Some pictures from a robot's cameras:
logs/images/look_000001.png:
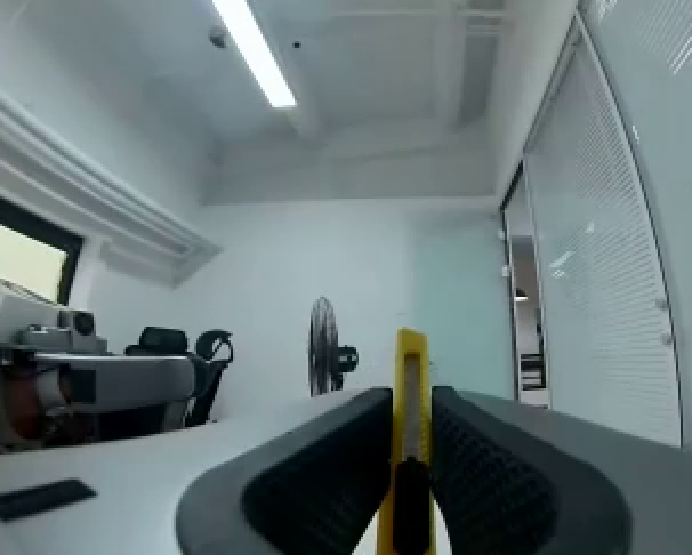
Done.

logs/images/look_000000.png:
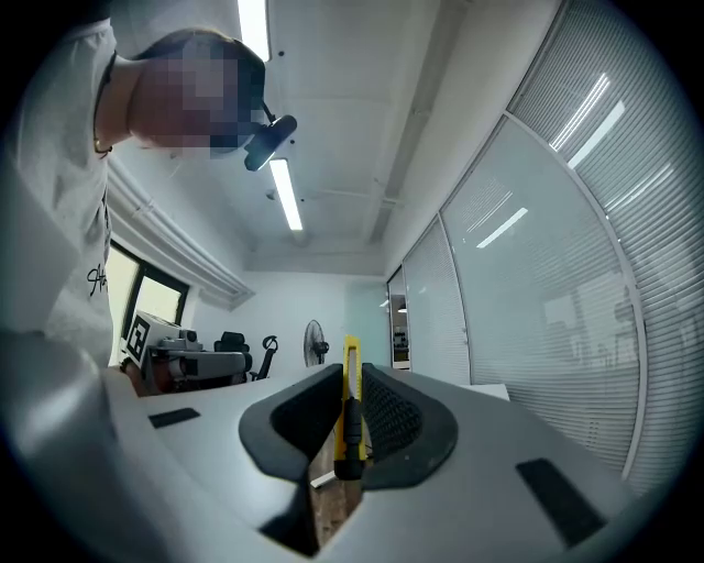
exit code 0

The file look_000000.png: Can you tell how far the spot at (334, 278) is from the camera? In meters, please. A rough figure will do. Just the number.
3.3

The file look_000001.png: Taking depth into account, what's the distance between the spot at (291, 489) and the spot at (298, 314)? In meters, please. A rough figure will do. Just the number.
2.9

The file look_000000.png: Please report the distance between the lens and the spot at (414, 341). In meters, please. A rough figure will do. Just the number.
2.0

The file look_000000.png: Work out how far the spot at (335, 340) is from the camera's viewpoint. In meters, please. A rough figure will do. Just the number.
2.8

